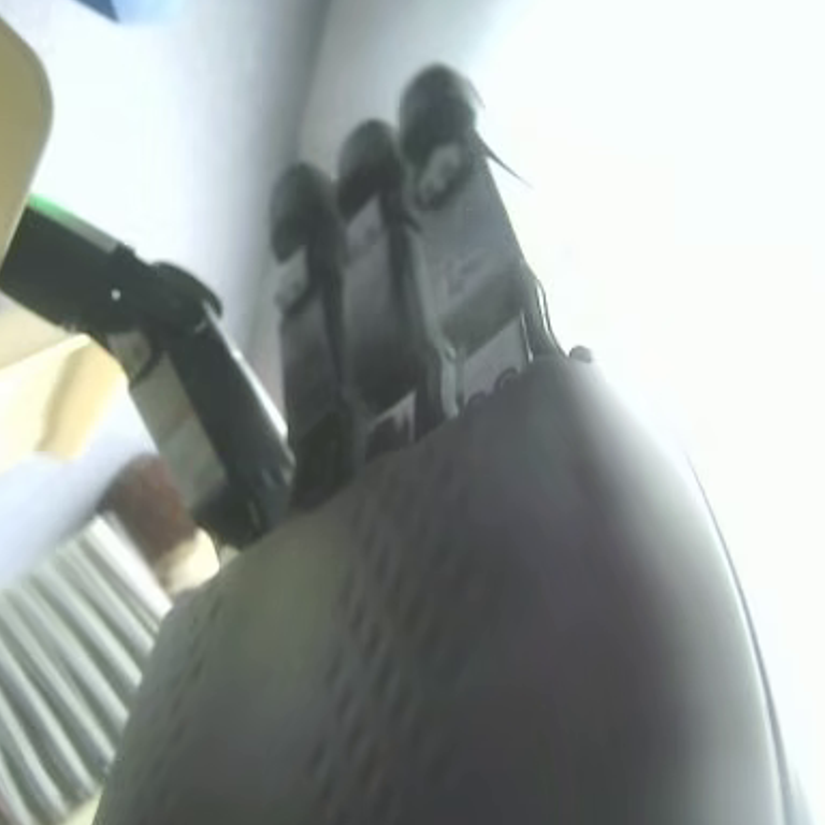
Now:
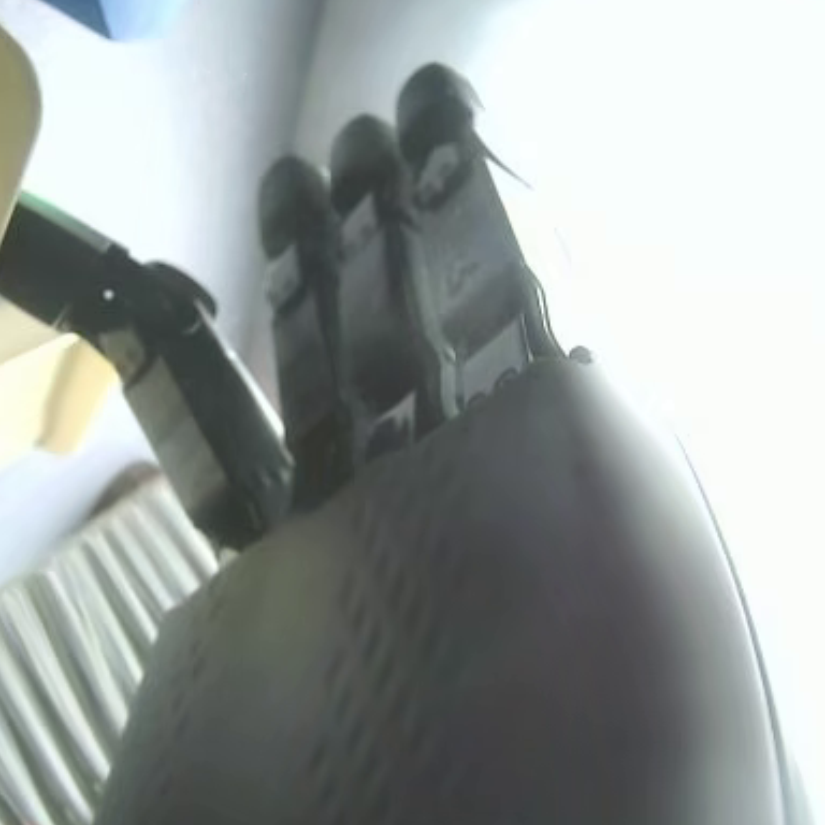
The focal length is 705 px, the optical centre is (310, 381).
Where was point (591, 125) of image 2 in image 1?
[601, 113]
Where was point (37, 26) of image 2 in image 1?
[43, 12]
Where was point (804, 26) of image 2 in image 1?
[819, 10]
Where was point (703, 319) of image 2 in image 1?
[714, 309]
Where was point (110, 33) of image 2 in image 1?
[116, 15]
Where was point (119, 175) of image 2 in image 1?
[124, 164]
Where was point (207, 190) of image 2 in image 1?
[213, 180]
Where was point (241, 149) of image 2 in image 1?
[247, 139]
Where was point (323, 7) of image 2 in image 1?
out of view
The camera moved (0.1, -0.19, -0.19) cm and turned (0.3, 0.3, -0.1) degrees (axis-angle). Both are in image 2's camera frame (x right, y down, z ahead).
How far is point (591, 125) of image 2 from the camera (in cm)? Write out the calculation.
In image 1: (601, 113)
Lens distortion: small
Without the rotation = (601, 113) rotated by (-0.3, -0.3, 0.1) degrees = (597, 118)
Disparity in y = 118 - 125 = -7 px, too small to triangulate
Depth by eye ≈ 25.0 cm
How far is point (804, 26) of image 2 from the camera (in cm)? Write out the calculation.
In image 1: (819, 10)
Lens distortion: small
Without the rotation = (819, 10) rotated by (-0.3, -0.3, 0.1) degrees = (813, 17)
Disparity in x = 813 - 804 = 9 px, too small to triangulate
Depth by eye ≈ 19.2 cm
